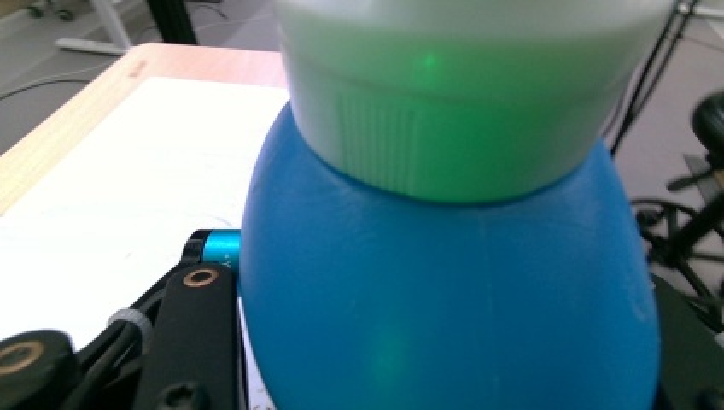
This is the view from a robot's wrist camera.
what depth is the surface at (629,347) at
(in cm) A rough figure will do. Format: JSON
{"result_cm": 6}

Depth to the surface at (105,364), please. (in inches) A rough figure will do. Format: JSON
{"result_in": 3}

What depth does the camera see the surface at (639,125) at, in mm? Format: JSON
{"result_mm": 1482}

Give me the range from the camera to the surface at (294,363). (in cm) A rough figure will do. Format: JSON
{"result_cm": 6}

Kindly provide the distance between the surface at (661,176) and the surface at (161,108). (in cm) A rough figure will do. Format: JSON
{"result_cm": 155}

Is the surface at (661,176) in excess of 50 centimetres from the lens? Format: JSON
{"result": true}

